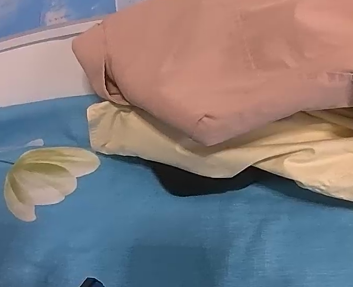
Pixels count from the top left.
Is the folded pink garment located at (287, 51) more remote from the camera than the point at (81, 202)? No
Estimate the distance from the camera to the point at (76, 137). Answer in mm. Approx. 432 mm
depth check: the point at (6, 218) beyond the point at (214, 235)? Yes
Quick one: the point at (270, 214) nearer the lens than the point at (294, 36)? No
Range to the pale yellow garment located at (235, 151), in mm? Approx. 246 mm
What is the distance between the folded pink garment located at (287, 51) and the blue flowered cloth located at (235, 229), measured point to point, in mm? Approx. 149 mm
